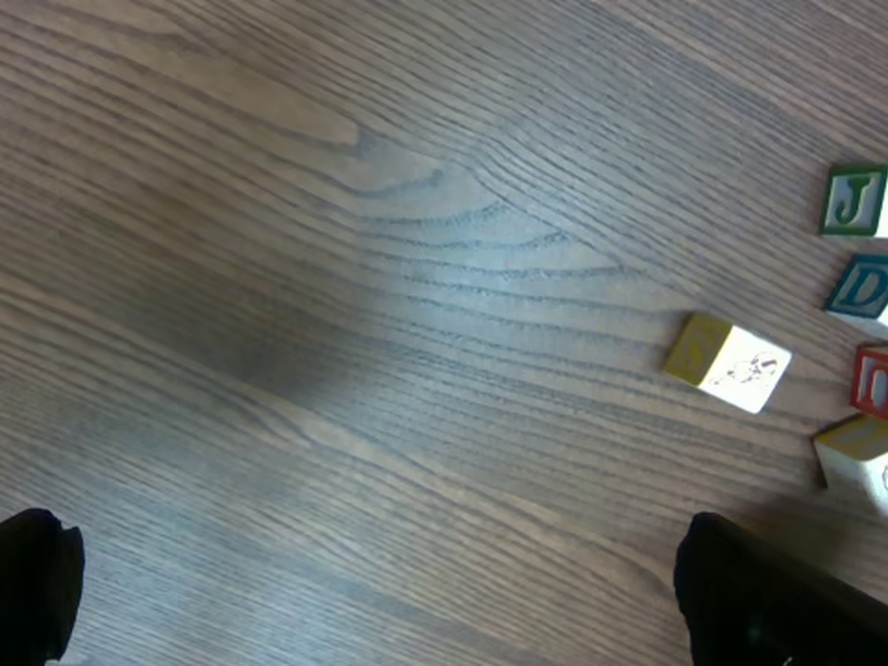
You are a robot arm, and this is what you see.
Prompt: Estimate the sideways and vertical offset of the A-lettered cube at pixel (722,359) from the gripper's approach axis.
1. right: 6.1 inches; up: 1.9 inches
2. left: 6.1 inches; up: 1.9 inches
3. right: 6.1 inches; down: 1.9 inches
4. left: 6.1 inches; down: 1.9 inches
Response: 3

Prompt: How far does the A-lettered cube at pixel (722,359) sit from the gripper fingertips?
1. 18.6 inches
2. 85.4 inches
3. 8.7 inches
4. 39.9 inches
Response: 3

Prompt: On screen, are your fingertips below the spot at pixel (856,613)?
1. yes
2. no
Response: 2

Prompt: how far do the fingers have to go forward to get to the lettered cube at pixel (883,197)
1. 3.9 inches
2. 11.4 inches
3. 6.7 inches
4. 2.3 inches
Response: 3

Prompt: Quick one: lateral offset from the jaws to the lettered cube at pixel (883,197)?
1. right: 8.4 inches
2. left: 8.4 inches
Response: 1

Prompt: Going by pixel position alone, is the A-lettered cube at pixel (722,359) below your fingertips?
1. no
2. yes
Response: 1

